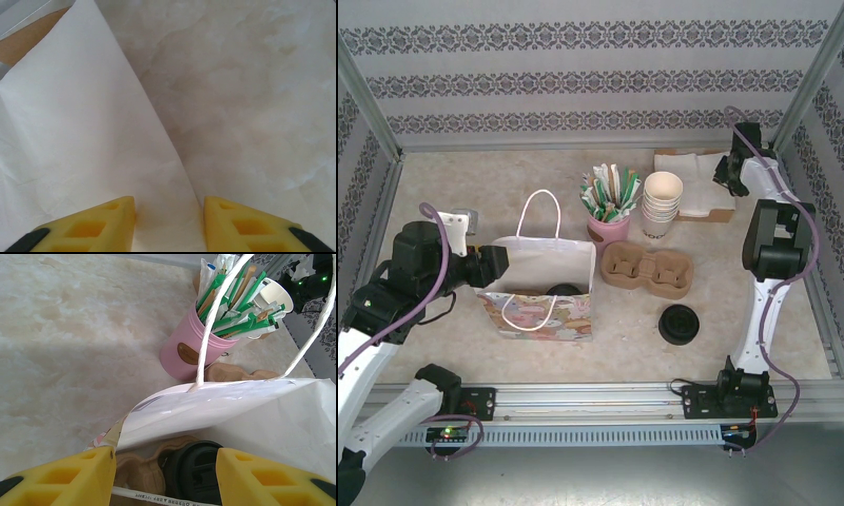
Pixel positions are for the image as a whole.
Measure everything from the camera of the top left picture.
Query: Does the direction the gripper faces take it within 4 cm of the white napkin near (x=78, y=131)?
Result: No.
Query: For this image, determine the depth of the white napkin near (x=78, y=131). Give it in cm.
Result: In camera coordinates, the white napkin near (x=78, y=131) has a depth of 13.3 cm.
